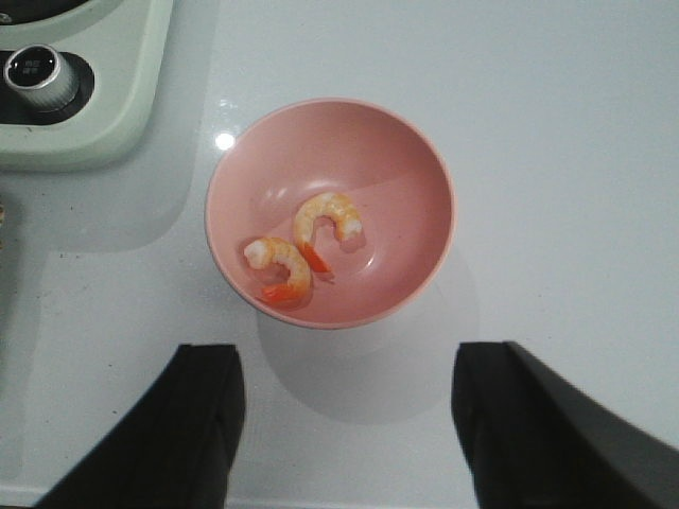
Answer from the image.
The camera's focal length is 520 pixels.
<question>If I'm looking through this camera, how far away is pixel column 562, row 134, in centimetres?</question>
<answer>approximately 36.6 centimetres</answer>
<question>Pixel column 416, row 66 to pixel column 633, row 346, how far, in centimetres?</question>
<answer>approximately 23.7 centimetres</answer>
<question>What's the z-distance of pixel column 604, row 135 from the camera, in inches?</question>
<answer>approximately 14.4 inches</answer>
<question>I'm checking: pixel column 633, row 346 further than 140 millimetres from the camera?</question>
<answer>yep</answer>
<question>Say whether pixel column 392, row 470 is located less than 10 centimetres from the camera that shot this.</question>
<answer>nope</answer>
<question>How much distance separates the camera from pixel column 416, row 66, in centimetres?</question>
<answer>approximately 38.8 centimetres</answer>
